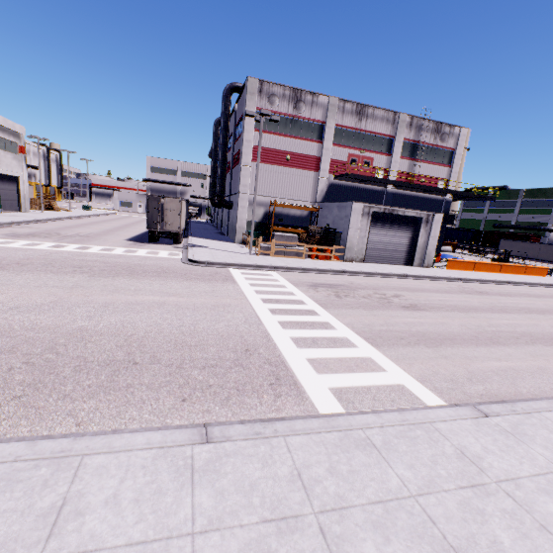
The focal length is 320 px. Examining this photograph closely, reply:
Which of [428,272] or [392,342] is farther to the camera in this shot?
[428,272]

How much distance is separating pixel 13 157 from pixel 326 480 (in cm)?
5369

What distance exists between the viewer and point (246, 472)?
386cm

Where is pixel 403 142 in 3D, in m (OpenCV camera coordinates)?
(13.67, -14.34, 34.63)

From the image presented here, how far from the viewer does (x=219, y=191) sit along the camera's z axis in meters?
35.6

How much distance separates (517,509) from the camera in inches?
146

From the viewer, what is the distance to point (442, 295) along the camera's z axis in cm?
1816

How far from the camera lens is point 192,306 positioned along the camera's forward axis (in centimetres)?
1117

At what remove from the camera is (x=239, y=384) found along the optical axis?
6380 mm

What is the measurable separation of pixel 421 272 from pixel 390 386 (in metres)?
20.7

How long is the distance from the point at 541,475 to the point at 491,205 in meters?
91.9

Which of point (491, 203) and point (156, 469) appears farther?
point (491, 203)

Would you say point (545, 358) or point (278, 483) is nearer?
point (278, 483)

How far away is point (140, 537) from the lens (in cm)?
296

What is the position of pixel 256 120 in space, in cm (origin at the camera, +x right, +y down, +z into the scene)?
(-142, -1129, 2347)

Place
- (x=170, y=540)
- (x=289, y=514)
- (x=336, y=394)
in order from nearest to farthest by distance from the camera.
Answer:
1. (x=170, y=540)
2. (x=289, y=514)
3. (x=336, y=394)

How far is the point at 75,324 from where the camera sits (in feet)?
27.8

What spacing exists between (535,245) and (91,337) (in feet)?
218

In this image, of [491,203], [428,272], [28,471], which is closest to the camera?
[28,471]

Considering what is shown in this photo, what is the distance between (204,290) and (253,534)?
433 inches

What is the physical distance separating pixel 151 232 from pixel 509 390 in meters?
26.2

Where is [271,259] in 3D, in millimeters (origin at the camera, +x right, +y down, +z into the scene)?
(-349, -1198, 23189)

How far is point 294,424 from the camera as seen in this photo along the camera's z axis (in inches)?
190
